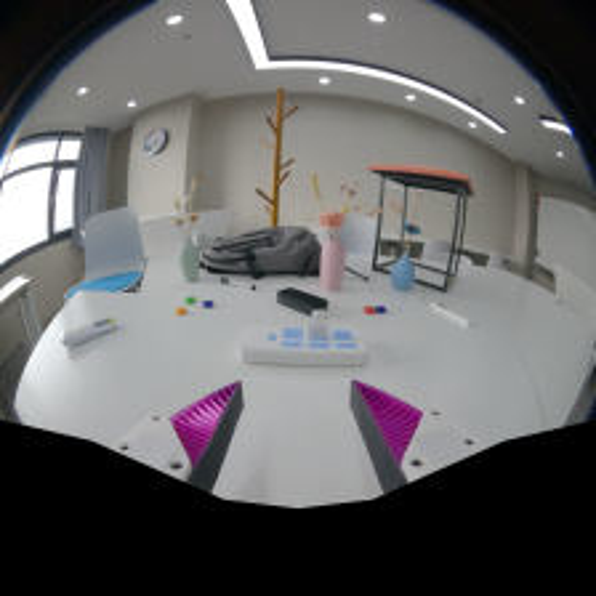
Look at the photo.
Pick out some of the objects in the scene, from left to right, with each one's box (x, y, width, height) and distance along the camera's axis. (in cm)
1. white chair: [64, 208, 82, 90]; 101.8 cm
2. green vase: [178, 239, 22, 43]; 72.0 cm
3. white chair: [192, 210, 45, 40]; 162.8 cm
4. gray backpack: [202, 226, 120, 53]; 80.9 cm
5. white power strip: [239, 327, 128, 38]; 37.5 cm
6. wooden coat rack: [255, 88, 43, 138]; 126.8 cm
7. black case: [277, 287, 50, 30]; 57.0 cm
8. pink vase: [319, 239, 27, 51]; 68.1 cm
9. white chair: [341, 213, 37, 45]; 168.4 cm
10. blue vase: [391, 250, 24, 40]; 73.4 cm
11. white chair: [420, 239, 30, 22]; 221.0 cm

